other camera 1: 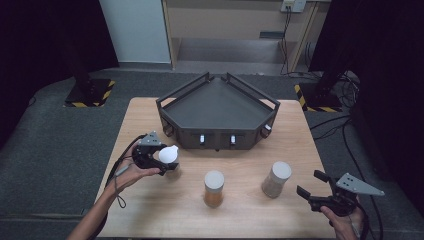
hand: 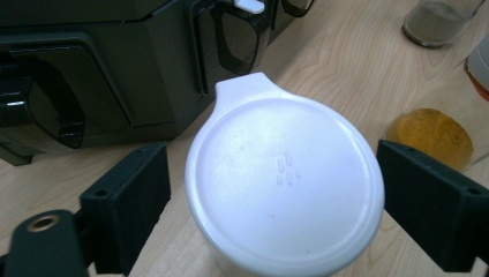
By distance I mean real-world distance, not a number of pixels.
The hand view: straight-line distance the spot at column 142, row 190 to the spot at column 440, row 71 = 0.47 m
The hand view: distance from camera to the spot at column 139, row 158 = 0.08 m
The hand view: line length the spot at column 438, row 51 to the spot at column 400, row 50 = 0.07 m
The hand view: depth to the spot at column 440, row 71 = 0.38 m
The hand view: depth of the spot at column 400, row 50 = 0.40 m
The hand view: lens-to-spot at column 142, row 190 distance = 0.08 m
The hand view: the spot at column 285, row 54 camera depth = 0.37 m
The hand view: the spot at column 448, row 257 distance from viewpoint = 0.07 m
